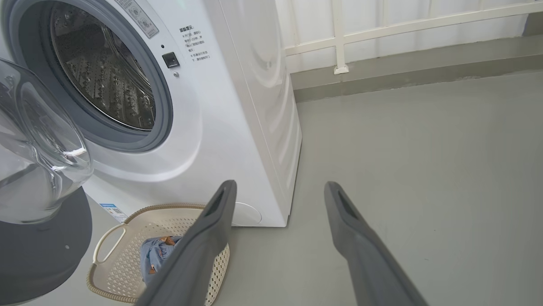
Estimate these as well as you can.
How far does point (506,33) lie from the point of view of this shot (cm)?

94.5 cm

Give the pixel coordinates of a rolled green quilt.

not visible

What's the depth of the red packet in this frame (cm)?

not found

